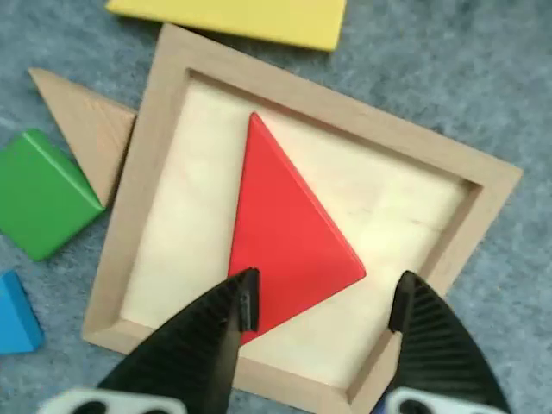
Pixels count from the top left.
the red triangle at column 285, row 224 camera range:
5.2 in
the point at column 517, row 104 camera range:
5.0 in
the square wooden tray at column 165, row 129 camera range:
4.9 in
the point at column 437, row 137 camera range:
4.9 in
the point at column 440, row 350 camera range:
3.5 in
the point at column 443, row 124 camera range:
5.1 in
